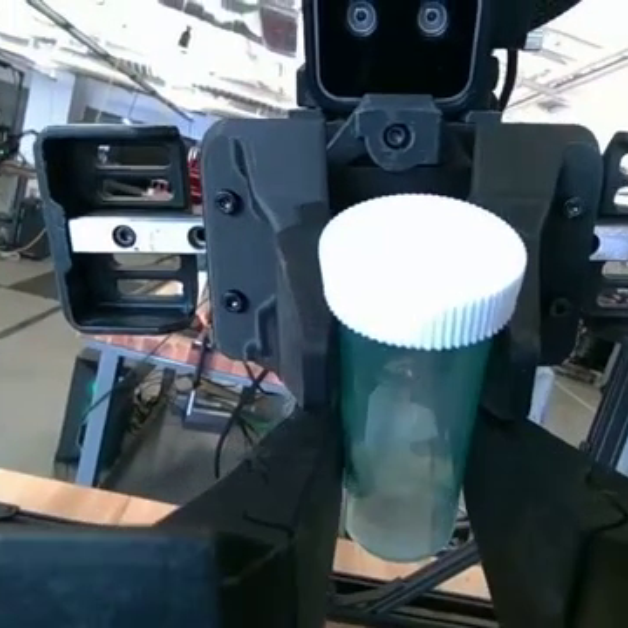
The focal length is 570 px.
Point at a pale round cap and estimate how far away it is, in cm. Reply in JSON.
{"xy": [421, 255], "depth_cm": 8.2}
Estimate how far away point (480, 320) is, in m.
0.076
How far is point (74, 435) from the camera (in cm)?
224.2
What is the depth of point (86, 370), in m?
2.150
